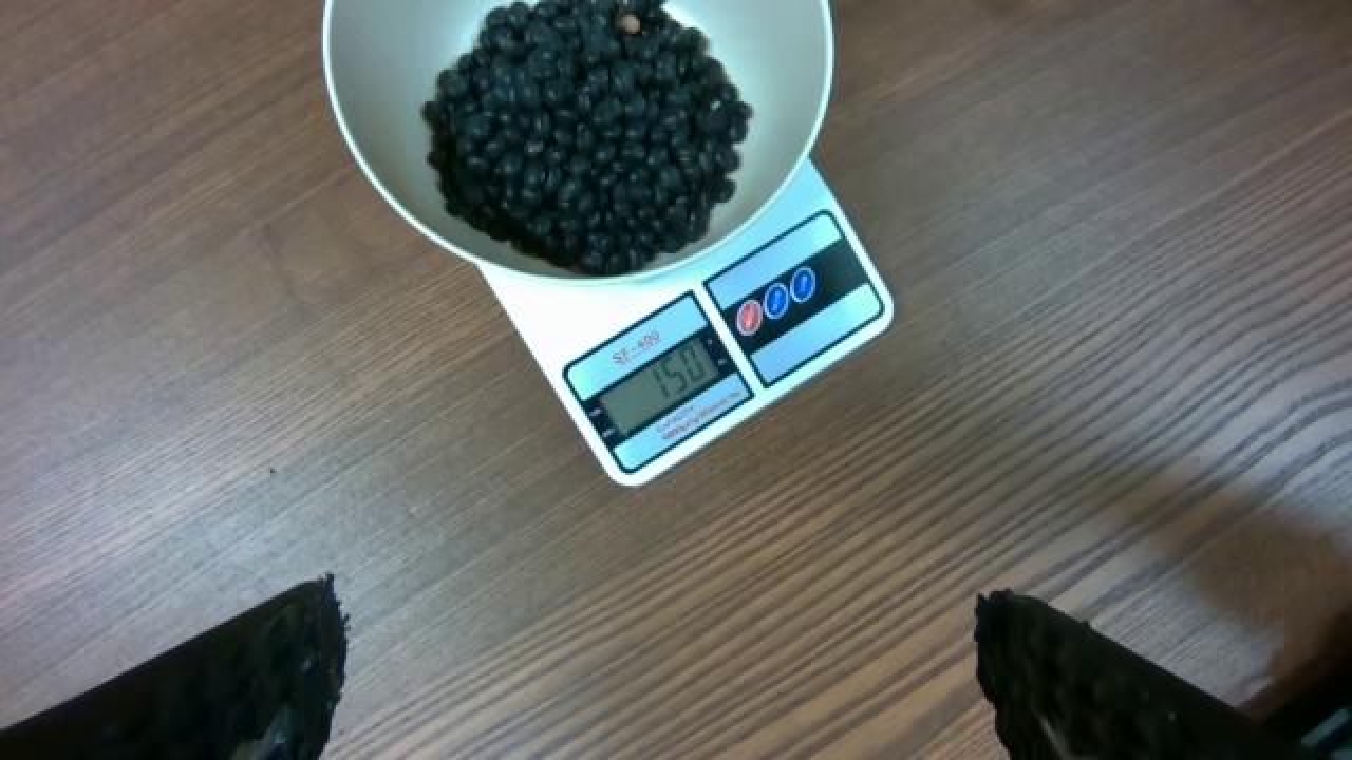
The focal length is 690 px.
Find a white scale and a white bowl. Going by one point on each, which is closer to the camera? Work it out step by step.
White scale: pixel (672, 351), depth: about 30.4 cm
White bowl: pixel (396, 41), depth: about 25.2 cm
Comparison: 25.2 < 30.4
Closer: white bowl
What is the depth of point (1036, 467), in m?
0.334
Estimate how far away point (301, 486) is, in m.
0.308
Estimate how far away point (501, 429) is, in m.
0.316
